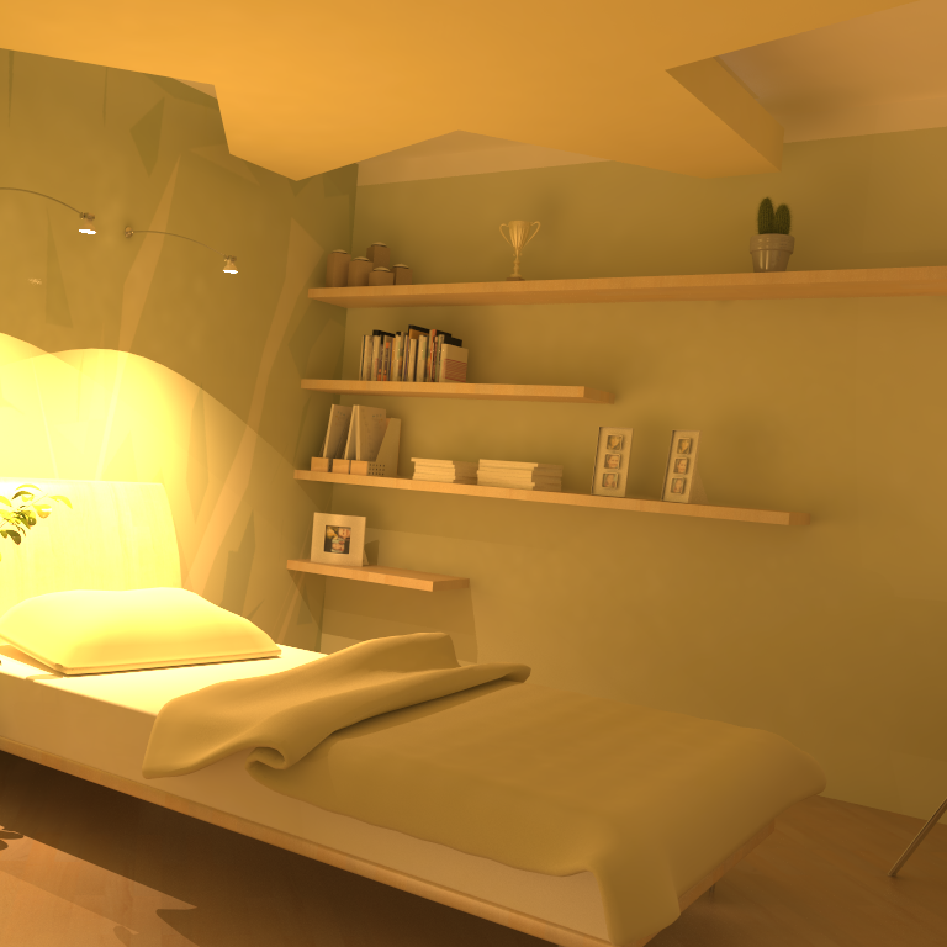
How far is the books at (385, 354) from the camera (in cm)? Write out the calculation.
Opposite edges: (388, 333), (383, 381)
Physical size ≈ 20.6 cm
Size in the image = √((388 − 383)² + (381 − 333)²) = 48 px
Focal length ≈ 1090 px
Depth = focal length × physical size ÷ size in the image = 1090 × 20.6 ÷ 48 = 467.8 cm
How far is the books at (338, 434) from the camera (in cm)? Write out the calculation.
Opposite edges: (343, 405), (331, 465)
Physical size ≈ 27.4 cm
Size in the image = √((343 − 331)² + (465 − 405)²) = 61 px
Depth = focal length × physical size ÷ size in the image = 1090 × 27.4 ÷ 61 = 489.6 cm
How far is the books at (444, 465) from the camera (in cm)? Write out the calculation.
Opposite edges: (414, 464), (477, 465)
Physical size ≈ 26.1 cm
Size in the image = √((477 − 414)² + (465 − 464)²) = 63 px
Depth = focal length × physical size ÷ size in the image = 1090 × 26.1 ÷ 63 = 451.6 cm
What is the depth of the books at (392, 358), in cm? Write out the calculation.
Opposite edges: (391, 336), (393, 380)
Physical size ≈ 18.7 cm
Size in the image = √((393 − 391)² + (380 − 336)²) = 44 px
Depth = focal length × physical size ÷ size in the image = 1090 × 18.7 ÷ 44 = 463.2 cm
